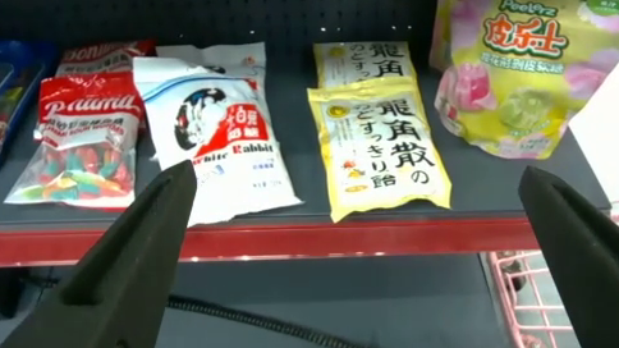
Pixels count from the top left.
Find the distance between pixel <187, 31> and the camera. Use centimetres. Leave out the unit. 55.8
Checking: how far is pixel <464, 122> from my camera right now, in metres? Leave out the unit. 0.452
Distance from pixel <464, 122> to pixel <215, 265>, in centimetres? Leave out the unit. 51.6
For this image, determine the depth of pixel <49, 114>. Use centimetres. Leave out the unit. 47.2
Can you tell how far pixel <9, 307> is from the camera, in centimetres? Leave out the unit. 79.0
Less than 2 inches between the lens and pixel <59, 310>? no
